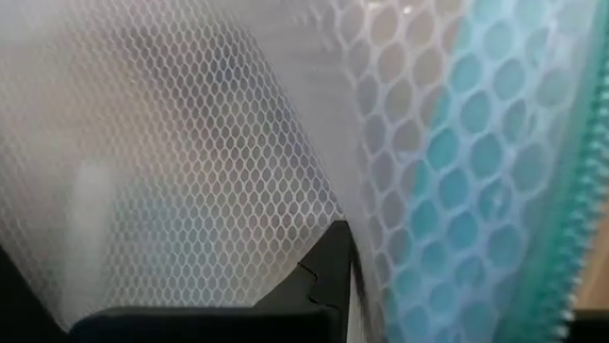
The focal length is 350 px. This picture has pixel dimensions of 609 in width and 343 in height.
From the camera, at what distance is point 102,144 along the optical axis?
6.44 inches

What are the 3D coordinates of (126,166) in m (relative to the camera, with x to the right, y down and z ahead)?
(-0.083, -0.002, 0.164)

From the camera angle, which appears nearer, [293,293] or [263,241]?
[293,293]

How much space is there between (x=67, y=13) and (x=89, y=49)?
0.017 metres

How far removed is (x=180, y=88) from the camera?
0.167 metres

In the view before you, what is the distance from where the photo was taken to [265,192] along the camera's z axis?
16.4 centimetres

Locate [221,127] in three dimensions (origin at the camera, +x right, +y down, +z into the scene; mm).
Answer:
(-39, -21, 167)

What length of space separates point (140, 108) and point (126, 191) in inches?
1.55

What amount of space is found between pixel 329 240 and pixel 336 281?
0.072ft

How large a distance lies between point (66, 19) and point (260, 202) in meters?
0.120

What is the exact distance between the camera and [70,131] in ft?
0.530

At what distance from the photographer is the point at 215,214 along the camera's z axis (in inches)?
6.46

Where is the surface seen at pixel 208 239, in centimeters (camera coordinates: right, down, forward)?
(-4.5, 3.2, 16.3)

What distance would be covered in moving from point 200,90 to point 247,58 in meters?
0.027

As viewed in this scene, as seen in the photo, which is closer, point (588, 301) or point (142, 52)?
point (142, 52)

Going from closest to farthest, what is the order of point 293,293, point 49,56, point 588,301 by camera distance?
point 293,293, point 49,56, point 588,301

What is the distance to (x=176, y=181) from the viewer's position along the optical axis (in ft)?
0.539

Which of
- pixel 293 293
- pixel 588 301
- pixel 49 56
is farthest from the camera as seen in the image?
pixel 588 301

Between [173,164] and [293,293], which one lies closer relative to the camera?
[293,293]

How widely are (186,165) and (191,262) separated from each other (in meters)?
0.045

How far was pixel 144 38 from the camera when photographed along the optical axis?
0.544 ft

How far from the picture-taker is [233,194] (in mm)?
165

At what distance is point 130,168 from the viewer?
0.538 feet
